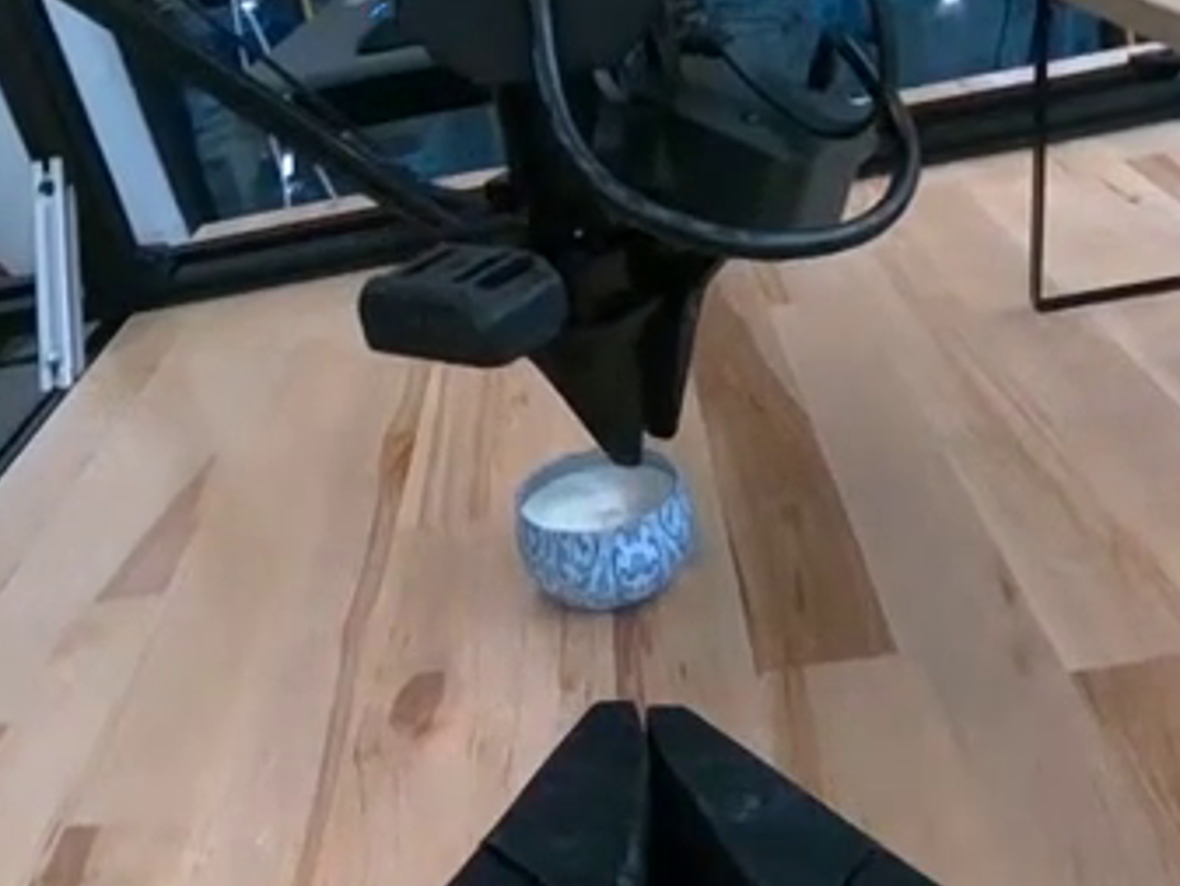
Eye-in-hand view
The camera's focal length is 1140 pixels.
- Not the length, the width: how wide is the patterned candle bowl @ x=604, y=516 (cm)?
- about 6.0 centimetres
- depth from camera for the patterned candle bowl @ x=604, y=516
(Unit: cm)
- about 39.3 centimetres
